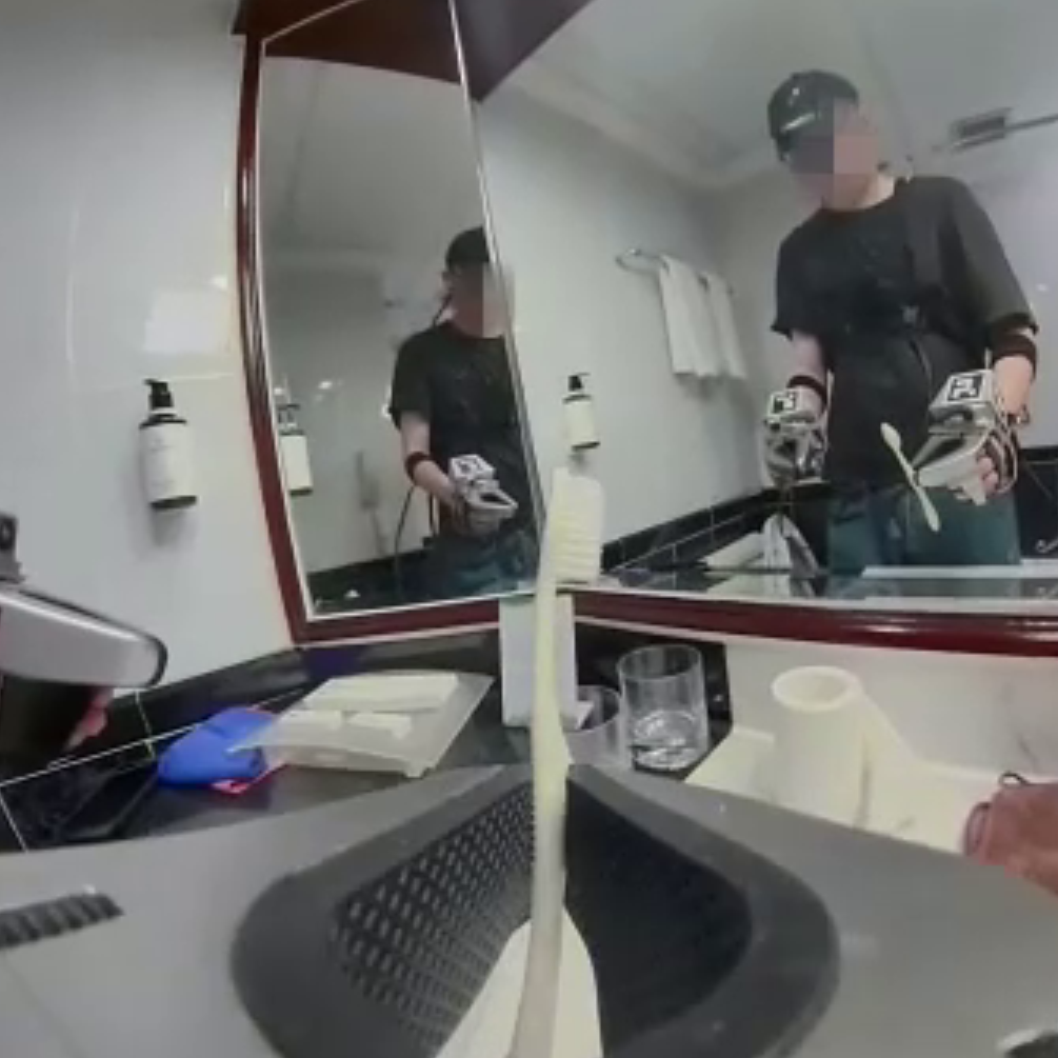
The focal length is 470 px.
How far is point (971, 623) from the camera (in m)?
0.270
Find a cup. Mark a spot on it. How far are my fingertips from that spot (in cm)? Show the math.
Where the fingertips would meet: pixel (525, 742), depth ~ 10.7 cm
Cup: pixel (658, 677), depth ~ 43.3 cm
Forward = object depth - fingertip depth = 43.3 - 10.7 = 32.6 cm
Right of the fingertips ~ 10.5 cm
Down from the fingertips ~ 9.7 cm
Straight-line distance = sqrt(forward**2 + right**2 + down**2) = sqrt(32.6**2 + 10.5**2 + 9.7**2) = 35.6 cm
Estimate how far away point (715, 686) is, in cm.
43.7
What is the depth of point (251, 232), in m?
0.587
